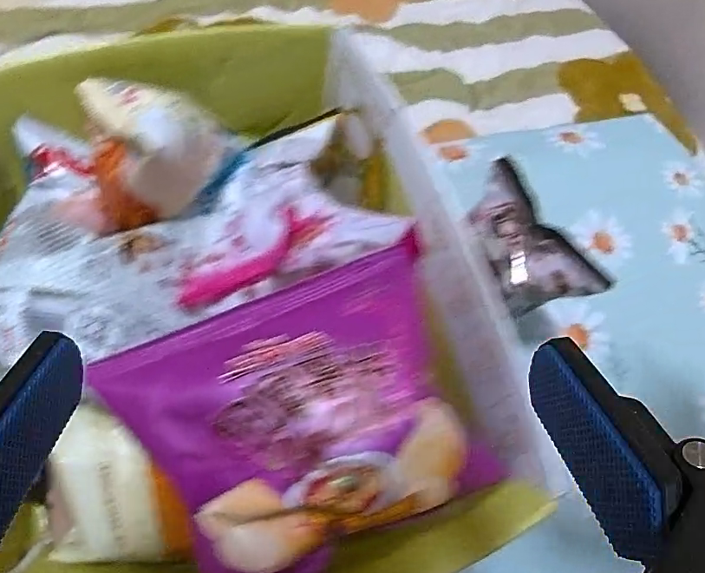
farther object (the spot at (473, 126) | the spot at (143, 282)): The spot at (473, 126).
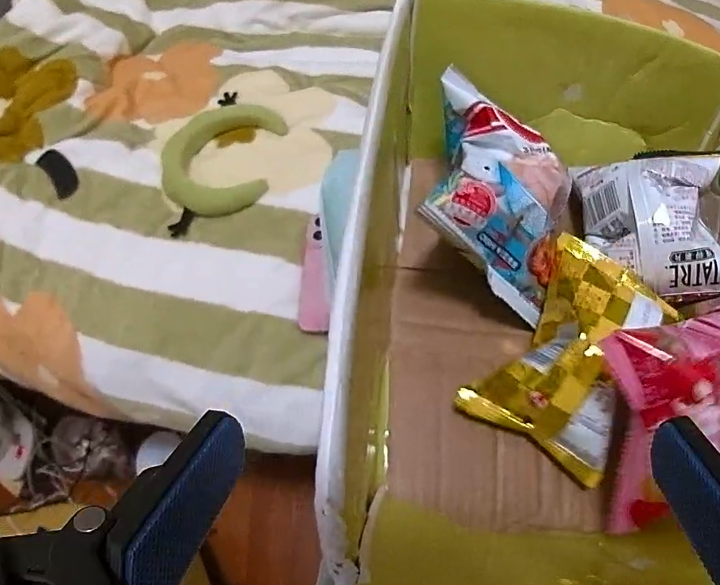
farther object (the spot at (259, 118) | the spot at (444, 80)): The spot at (259, 118).
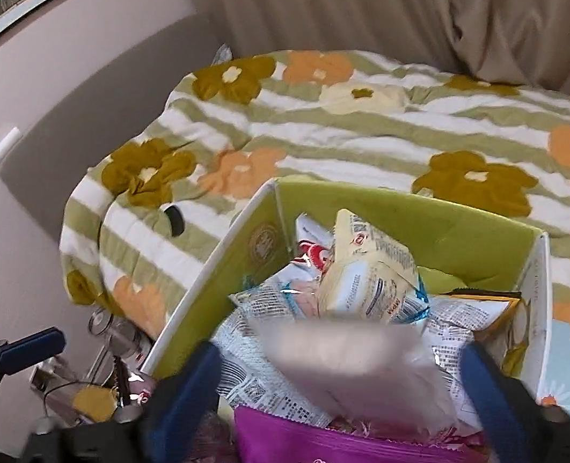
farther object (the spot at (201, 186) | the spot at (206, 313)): The spot at (201, 186).
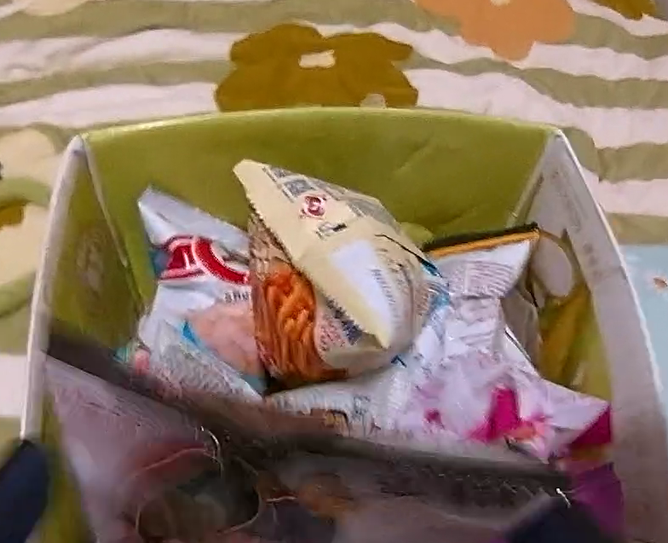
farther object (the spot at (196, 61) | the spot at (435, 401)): The spot at (196, 61).
